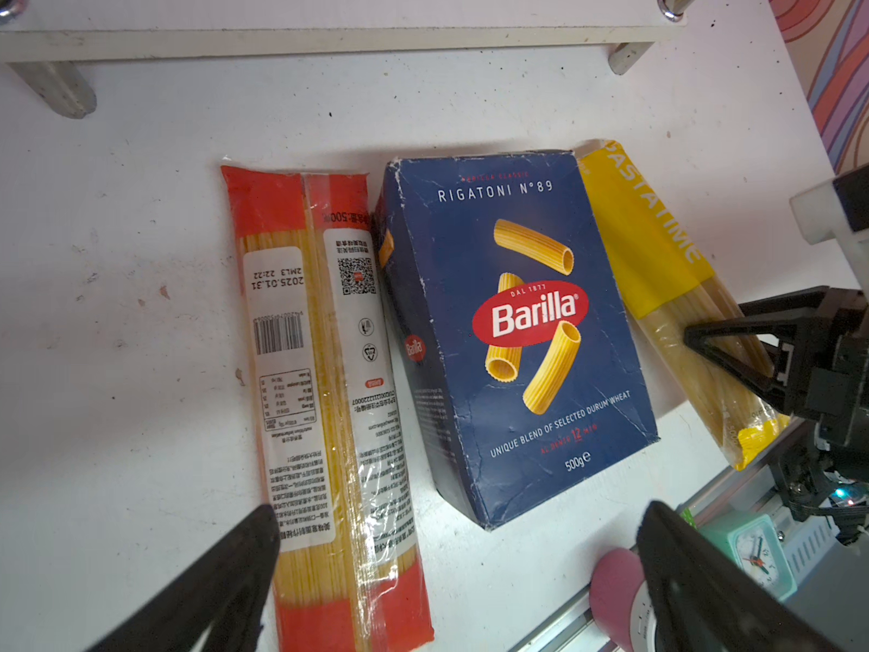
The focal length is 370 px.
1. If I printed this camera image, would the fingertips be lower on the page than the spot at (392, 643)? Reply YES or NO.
NO
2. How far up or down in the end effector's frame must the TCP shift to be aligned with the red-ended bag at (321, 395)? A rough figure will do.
down by 2 inches
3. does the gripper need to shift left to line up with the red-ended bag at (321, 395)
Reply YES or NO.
YES
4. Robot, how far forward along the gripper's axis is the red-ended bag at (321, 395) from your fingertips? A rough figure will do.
4 inches
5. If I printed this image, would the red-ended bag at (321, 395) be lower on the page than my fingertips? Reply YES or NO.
NO
